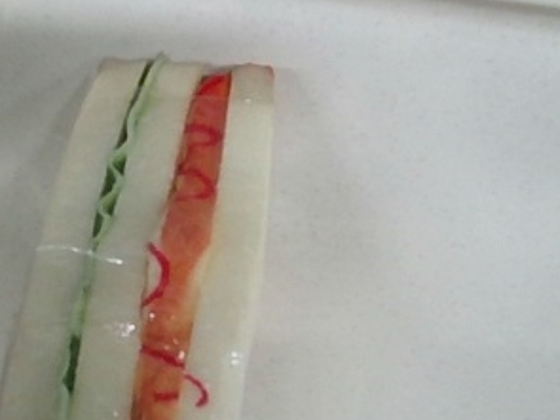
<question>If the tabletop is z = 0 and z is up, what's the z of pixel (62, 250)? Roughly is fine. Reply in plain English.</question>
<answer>It's 66 millimeters up.</answer>
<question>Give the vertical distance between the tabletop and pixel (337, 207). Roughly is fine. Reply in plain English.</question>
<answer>It's 0 millimeters up.</answer>
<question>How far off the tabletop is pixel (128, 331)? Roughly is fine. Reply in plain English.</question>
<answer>Its height is 79 millimeters.</answer>
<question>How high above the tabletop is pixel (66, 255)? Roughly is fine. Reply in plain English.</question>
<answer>It's 67 millimeters up.</answer>
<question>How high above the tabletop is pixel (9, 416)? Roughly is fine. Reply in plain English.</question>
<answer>It's 84 millimeters up.</answer>
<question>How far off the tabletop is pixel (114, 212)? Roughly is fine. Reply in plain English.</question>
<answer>Its height is 62 millimeters.</answer>
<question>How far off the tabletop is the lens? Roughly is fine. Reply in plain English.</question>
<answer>The camera is at 204 millimeters.</answer>
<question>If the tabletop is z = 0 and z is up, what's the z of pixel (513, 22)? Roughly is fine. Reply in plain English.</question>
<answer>Its height is 0 millimeters.</answer>
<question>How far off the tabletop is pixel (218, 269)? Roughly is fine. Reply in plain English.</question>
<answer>Its height is 69 millimeters.</answer>
